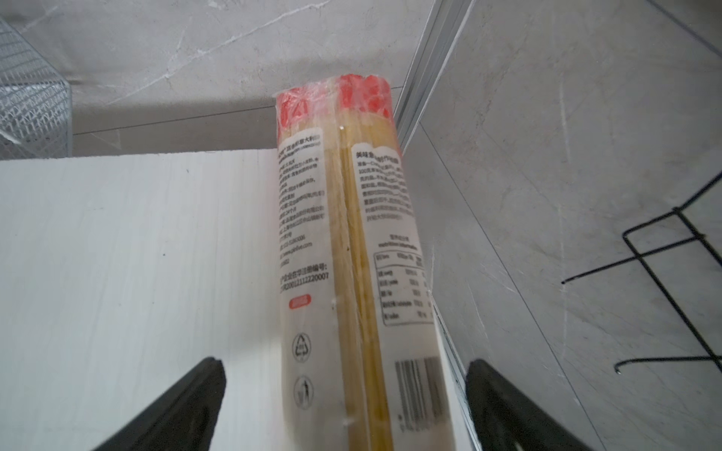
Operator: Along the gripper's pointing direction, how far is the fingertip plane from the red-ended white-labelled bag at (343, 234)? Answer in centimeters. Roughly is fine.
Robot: Still 5 centimeters.
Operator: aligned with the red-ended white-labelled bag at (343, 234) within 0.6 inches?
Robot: no
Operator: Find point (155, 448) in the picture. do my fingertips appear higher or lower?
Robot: In the picture, the fingertips appear higher than point (155, 448).
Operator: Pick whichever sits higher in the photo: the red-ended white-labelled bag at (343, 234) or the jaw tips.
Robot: The red-ended white-labelled bag at (343, 234) is higher in the photo.
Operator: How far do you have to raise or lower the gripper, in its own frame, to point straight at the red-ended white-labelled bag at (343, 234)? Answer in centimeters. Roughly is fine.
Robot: The gripper should go 3 centimeters up.
